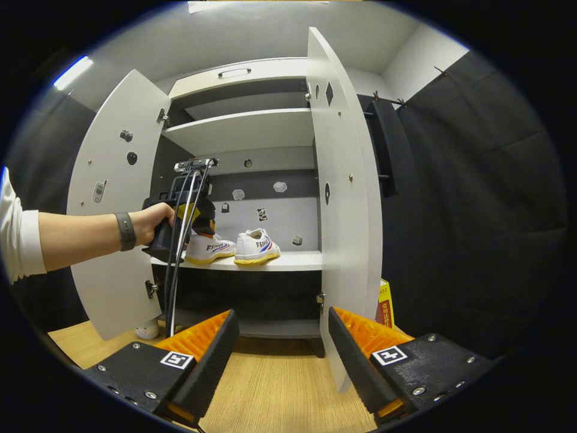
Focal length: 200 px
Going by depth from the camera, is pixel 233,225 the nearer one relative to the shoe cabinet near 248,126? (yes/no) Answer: no
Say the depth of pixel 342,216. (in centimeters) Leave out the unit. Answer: 24.6
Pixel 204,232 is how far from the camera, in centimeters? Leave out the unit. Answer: 42.5
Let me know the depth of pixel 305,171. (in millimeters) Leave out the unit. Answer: 713
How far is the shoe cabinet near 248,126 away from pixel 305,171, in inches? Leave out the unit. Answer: 11.4
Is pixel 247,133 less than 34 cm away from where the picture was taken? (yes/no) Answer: no
